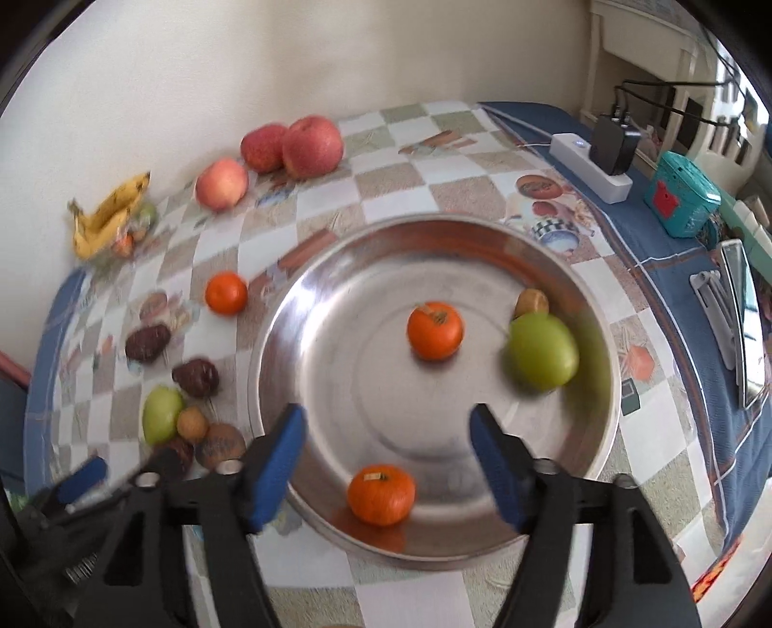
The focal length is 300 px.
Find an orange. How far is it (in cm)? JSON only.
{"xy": [435, 325], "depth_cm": 17.3}
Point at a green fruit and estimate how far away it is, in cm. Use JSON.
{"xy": [543, 347], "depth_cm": 15.4}
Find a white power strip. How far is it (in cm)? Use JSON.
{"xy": [569, 149], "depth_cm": 25.7}
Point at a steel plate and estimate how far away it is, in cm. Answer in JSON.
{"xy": [331, 349], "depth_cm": 21.0}
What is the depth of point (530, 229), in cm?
22.9
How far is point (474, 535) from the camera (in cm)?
12.7
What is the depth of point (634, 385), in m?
0.158
